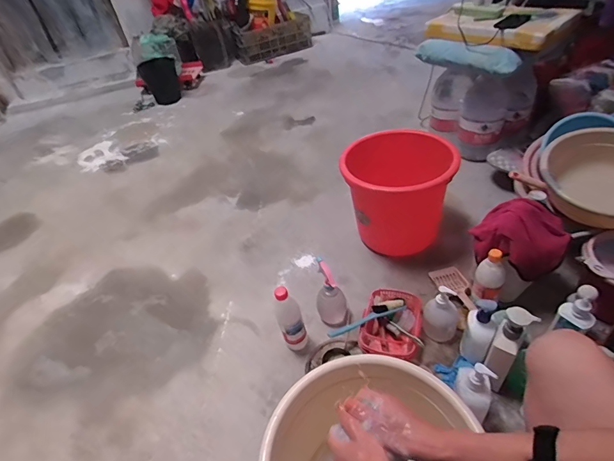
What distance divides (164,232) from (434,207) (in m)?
1.02

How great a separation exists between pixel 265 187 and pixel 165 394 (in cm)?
92.3

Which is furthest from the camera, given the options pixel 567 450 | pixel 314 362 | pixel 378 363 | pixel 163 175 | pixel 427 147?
pixel 163 175

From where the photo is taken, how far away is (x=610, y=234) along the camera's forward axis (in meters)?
0.97

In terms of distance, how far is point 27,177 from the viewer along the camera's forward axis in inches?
76.62

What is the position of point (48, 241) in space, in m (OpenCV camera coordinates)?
(-1.059, 0.043, 1.531)

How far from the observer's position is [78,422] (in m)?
0.94

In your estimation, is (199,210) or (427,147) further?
(199,210)

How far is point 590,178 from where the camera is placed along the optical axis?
1.03 metres

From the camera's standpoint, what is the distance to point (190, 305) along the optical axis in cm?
121.1

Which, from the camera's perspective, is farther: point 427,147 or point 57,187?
point 57,187

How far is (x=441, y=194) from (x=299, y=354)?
22.97 inches

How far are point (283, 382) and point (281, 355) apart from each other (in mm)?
75

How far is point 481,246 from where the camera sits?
0.96 m

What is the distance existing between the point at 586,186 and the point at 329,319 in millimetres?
802

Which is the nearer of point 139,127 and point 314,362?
point 314,362

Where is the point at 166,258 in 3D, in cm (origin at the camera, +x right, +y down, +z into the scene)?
(-51.8, 10.3, 138.1)

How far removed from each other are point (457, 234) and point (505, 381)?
47.3cm

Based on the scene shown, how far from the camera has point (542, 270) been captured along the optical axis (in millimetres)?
925

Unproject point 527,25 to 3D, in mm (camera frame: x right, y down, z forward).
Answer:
(766, -710, 1300)

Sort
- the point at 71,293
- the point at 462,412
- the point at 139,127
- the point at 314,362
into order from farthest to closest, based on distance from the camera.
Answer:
the point at 139,127 > the point at 71,293 > the point at 314,362 > the point at 462,412

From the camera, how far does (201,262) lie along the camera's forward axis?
129.8 centimetres

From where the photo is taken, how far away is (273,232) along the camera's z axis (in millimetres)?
1354
